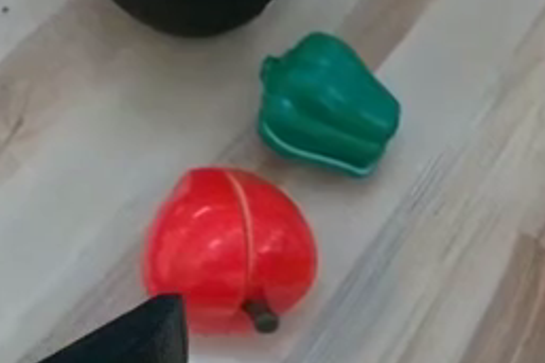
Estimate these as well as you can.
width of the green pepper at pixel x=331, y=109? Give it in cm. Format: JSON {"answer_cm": 5.3}
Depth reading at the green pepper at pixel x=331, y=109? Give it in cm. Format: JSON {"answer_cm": 25.7}
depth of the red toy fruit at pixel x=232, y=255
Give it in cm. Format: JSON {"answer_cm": 21.9}
